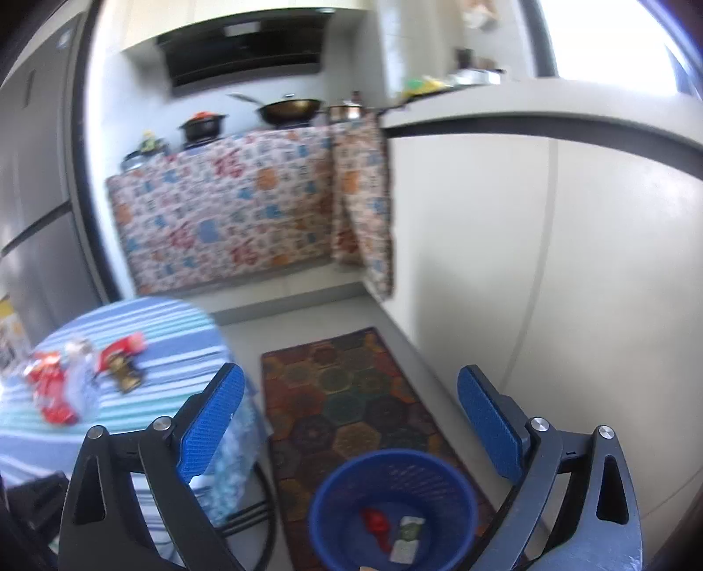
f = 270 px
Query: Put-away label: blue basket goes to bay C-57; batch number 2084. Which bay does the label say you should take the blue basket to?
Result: Bay C-57
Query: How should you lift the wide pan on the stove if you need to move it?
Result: By its handle, keeping it level.
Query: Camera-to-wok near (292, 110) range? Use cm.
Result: 96.7
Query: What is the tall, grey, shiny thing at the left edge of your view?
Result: It looks like a refrigerator.
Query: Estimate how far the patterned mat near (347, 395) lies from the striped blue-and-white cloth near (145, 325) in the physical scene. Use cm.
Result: 62.0
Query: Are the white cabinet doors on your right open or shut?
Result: The white cabinet doors are shut.
